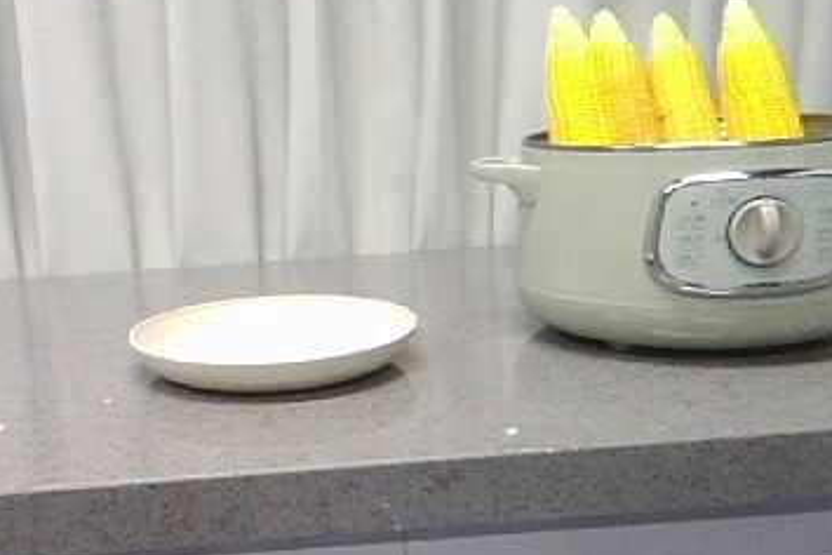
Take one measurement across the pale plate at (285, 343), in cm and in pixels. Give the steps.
Physical size: about 18.8 cm
Edge pixels: (132, 343), (403, 343)
Size in the image = 403 - 132 = 271 px
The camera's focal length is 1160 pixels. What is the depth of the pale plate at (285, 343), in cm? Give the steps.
Depth = focal length * physical size / size in the image = 1160 * 18.8 / 271 = 80.5 cm
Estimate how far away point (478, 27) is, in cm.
116.9
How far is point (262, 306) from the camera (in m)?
0.88
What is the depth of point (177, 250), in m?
1.21
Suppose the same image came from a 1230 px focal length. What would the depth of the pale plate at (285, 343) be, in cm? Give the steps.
Depth = focal length * physical size / size in the image = 1230 * 18.8 / 271 = 85.3 cm
